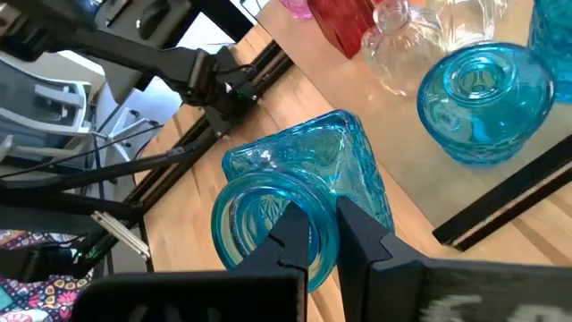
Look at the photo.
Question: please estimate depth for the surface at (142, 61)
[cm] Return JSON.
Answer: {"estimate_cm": 48.1}

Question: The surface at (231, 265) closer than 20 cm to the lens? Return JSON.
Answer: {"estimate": true}

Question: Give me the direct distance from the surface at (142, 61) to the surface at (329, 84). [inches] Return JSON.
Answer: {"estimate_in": 13.3}

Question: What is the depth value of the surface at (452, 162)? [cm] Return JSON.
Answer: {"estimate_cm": 24.0}

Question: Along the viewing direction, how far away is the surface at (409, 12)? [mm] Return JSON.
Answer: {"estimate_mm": 223}

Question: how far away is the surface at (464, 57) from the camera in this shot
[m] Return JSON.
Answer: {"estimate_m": 0.176}

